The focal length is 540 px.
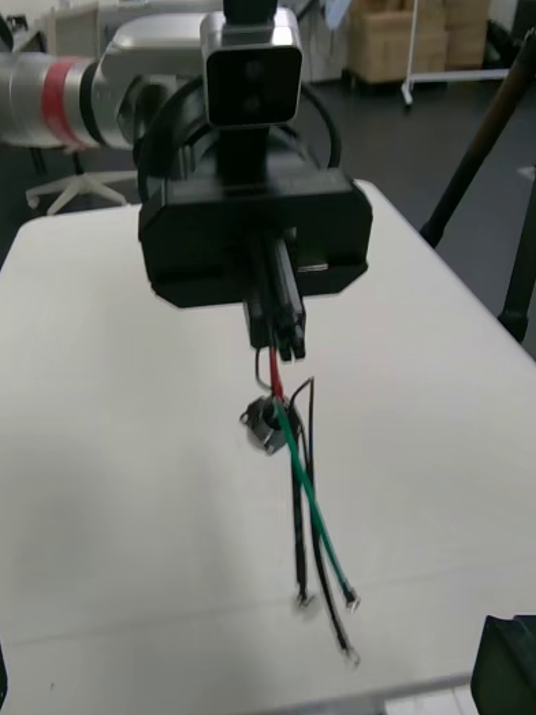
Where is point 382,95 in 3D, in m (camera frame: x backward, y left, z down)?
(-4.717, -0.984, -2.270)

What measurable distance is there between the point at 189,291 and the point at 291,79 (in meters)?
0.11

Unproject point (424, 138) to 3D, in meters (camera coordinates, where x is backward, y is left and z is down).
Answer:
(-3.691, -1.054, -1.477)

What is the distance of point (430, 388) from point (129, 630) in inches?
15.97

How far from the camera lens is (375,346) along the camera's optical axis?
0.69m

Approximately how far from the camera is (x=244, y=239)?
0.27 metres

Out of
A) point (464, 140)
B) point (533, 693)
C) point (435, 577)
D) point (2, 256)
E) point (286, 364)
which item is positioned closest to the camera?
point (533, 693)

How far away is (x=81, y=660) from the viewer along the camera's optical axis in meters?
0.39

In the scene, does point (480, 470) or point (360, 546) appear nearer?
point (360, 546)

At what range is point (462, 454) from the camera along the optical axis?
0.54 meters

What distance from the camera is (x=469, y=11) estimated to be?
431.6cm

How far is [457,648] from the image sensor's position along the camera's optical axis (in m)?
0.39

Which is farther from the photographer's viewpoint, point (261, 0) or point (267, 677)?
point (267, 677)

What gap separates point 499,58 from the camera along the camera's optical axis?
468.5cm

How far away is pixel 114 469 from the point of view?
53.8 cm

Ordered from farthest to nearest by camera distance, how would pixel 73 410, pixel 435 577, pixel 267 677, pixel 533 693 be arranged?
pixel 73 410
pixel 435 577
pixel 267 677
pixel 533 693

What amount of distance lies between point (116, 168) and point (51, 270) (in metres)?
2.91

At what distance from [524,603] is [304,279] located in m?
0.32

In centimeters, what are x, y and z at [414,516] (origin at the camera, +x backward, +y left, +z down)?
(-48.5, -13.2, 14.3)

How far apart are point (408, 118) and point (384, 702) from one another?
4.44 meters

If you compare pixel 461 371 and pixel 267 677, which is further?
pixel 461 371

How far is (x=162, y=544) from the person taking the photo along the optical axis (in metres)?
0.47

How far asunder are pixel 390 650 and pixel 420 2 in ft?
16.21
